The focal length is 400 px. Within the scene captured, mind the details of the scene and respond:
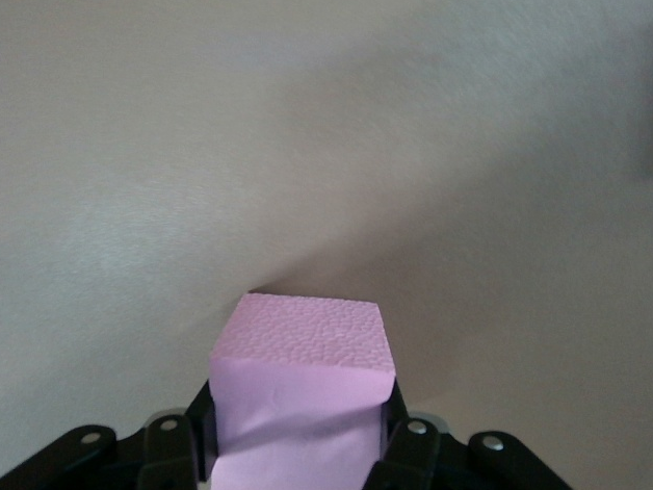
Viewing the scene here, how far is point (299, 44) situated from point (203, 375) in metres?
0.151

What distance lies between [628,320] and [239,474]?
0.587 feet

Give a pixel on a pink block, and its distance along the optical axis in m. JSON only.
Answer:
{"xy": [303, 395], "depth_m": 0.129}

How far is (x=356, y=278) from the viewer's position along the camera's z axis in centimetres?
17.8

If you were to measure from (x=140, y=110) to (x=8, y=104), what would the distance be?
54 millimetres

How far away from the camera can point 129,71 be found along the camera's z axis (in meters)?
0.161

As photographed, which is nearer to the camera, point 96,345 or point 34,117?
point 34,117

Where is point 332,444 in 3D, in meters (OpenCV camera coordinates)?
(0.002, 0.067, 0.134)

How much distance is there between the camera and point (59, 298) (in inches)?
7.15

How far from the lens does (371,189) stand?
0.170 m

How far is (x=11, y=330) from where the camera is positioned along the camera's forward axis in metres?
0.185

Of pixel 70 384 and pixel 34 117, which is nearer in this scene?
pixel 34 117

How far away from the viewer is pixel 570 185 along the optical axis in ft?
0.553

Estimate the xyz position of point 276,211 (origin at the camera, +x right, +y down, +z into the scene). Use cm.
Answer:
(-2.1, -1.4, 17.2)

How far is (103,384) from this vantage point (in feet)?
0.626

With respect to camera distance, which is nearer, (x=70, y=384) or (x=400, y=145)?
(x=400, y=145)

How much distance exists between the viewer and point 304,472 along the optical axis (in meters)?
0.136

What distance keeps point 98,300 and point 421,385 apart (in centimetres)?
15.4
